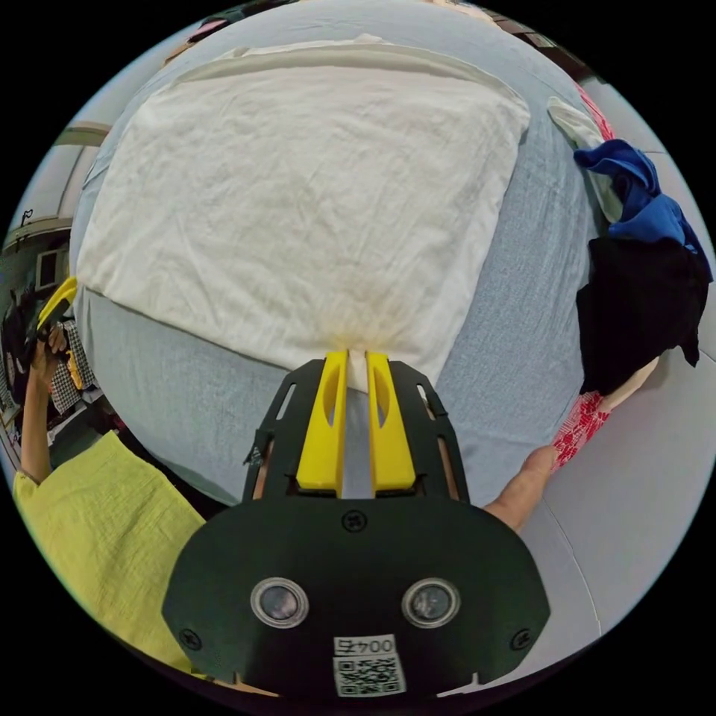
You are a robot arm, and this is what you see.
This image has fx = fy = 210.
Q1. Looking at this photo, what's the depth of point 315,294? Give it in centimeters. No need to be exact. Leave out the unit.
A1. 23

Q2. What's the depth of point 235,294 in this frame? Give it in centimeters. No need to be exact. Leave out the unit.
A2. 24

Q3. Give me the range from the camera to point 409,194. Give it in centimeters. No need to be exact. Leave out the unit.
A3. 19

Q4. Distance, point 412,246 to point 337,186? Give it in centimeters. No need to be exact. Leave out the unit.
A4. 11

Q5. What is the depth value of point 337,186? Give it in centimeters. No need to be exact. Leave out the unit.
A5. 18

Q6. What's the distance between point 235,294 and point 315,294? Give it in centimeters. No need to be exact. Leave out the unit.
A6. 11

